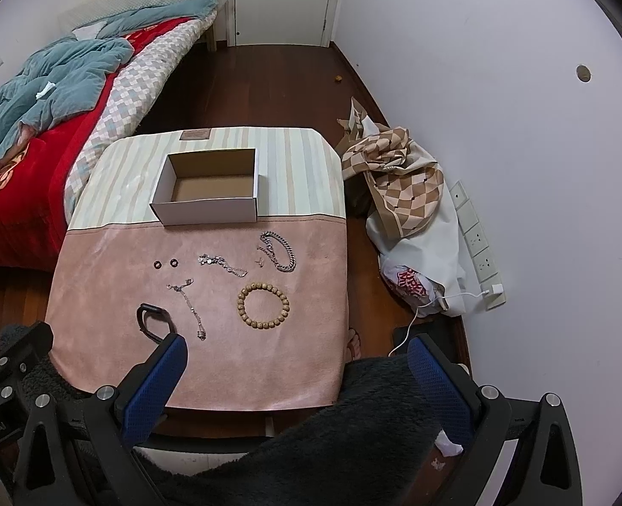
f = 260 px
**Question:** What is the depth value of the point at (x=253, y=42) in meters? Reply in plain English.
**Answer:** I'd estimate 1.780 m.

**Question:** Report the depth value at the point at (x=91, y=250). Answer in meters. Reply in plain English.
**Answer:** The point at (x=91, y=250) sits about 0.381 m away.

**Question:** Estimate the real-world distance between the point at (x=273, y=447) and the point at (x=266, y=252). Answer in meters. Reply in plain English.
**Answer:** Straight line: 0.301 m.

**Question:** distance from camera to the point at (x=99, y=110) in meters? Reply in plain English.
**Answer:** Close to 0.520 m.

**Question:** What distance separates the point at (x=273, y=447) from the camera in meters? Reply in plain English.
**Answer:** Close to 0.263 m.

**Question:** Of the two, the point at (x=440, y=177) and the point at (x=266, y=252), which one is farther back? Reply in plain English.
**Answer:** I think the point at (x=440, y=177).

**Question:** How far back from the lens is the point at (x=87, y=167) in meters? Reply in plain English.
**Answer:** Around 0.448 m.

